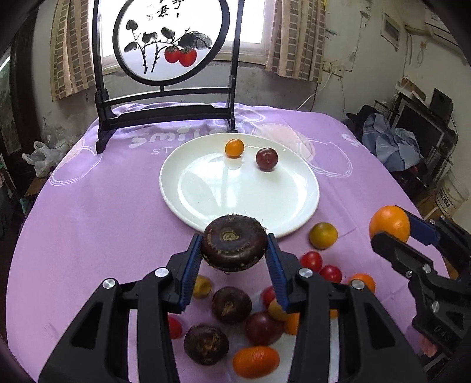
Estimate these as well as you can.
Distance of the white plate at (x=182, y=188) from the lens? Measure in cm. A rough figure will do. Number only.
28
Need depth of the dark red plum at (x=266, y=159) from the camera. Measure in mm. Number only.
311
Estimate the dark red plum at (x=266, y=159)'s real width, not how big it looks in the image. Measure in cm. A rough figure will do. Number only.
4
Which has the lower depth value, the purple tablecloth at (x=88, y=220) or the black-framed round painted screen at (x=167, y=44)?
purple tablecloth
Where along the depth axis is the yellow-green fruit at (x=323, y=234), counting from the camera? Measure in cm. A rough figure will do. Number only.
22
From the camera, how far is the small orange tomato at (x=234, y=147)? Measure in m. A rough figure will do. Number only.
0.34
